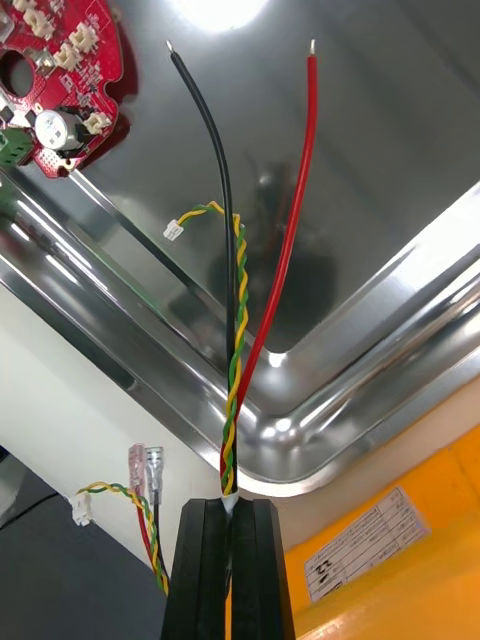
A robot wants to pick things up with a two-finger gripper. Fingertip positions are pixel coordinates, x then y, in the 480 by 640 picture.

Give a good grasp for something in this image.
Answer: [[116, 532], [181, 500]]

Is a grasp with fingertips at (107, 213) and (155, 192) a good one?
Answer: No

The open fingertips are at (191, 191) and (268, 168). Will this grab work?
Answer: Yes

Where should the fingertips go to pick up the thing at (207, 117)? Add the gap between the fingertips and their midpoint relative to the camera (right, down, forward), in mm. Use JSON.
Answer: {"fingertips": [[174, 185], [274, 141]], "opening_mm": 48, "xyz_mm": [-4, -69, 176]}

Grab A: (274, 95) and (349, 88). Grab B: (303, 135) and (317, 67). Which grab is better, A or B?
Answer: A

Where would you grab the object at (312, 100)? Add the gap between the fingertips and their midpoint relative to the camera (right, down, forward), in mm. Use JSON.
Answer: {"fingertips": [[279, 102], [342, 102]], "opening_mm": 27, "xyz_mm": [34, -94, 170]}

